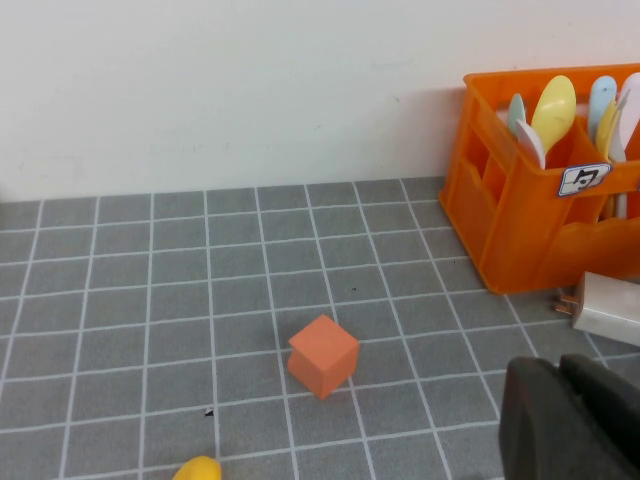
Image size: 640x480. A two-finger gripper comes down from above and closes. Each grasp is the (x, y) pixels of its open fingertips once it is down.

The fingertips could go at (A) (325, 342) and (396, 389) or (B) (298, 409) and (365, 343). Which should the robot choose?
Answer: B

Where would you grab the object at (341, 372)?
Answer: [[286, 343], [354, 391]]

